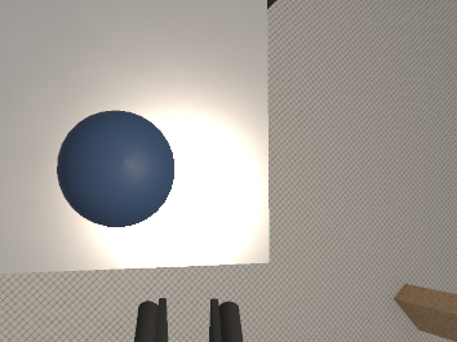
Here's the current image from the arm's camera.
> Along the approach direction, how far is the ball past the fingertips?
Something like 3.5 inches.
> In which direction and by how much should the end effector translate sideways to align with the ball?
Something like 1.4 inches left.
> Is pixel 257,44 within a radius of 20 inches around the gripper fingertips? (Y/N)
Y
